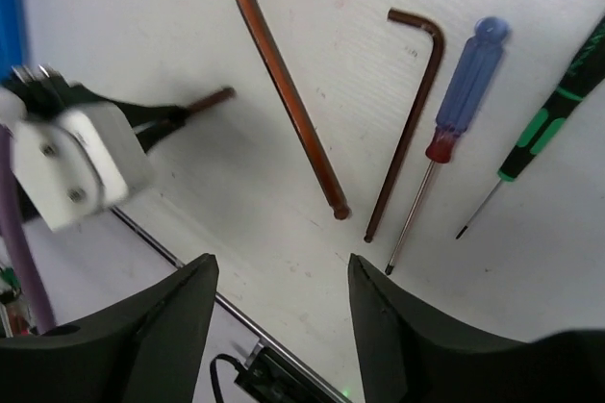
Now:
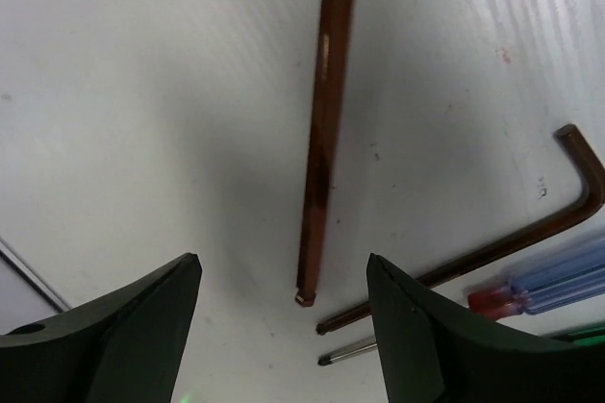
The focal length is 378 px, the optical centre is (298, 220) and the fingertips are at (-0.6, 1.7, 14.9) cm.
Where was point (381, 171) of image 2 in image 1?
[330, 102]
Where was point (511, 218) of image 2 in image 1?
[411, 82]
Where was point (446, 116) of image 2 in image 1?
[337, 50]
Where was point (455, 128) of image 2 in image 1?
[345, 52]
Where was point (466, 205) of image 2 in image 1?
[383, 91]
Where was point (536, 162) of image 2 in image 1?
[395, 40]
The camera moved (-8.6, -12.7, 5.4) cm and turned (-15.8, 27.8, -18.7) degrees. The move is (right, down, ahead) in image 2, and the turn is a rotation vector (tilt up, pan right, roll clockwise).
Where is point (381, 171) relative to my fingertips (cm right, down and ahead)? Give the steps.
Same point in image 1: (330, 102)
Lens distortion: small
Without the rotation = (330, 102) rotated by (15.8, -27.8, 18.7) degrees = (197, -51)
Disparity in y = -51 - 171 = -222 px
Pixels from centre = -51 - 220 = -271 px
Depth = (focal length · move down - pixels from centre · move ahead) / disparity = (378 · (-12.7) - (-271) · 5.4) / (-222) = (-4800.6 - (-1463.4)) / (-222) = -3337.2 / (-222) = 15.0 cm
Right of the camera = (x - centre x) · depth / focal length = (381 - 298) · 15.0 / 378 = 3.3 cm
Down from the camera = (y - centre y) · depth / focal length = (171 - 220) · 15.0 / 378 = -1.9 cm
From the fingertips = (right, down, depth) - fingertips = (3.3, -1.9, 15.0) - (-0.6, 1.7, 14.9) = (3.9, -3.6, 0.1) cm
If I closed now, would that point be between the fingertips? no
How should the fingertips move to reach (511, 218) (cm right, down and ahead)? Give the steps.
Same point in image 1: (411, 82)
Lens distortion: small
Without the rotation = (411, 82) rotated by (15.8, -27.8, 18.7) degrees = (288, -21)
Disparity in y = -21 - 218 = -239 px
Pixels from centre = -21 - 220 = -241 px
Depth = (focal length · move down - pixels from centre · move ahead) / disparity = (378 · (-12.7) - (-241) · 5.4) / (-239) = (-4800.6 - (-1301.4)) / (-239) = -3499.2 / (-239) = 14.6 cm
Right of the camera = (x - centre x) · depth / focal length = (511 - 298) · 14.6 / 378 = 8.2 cm
Down from the camera = (y - centre y) · depth / focal length = (218 - 220) · 14.6 / 378 = -0.1 cm
From the fingertips = (right, down, depth) - fingertips = (8.2, -0.1, 14.6) - (-0.6, 1.7, 14.9) = (8.8, -1.8, -0.3) cm
If I closed now, would that point be between the fingertips? no
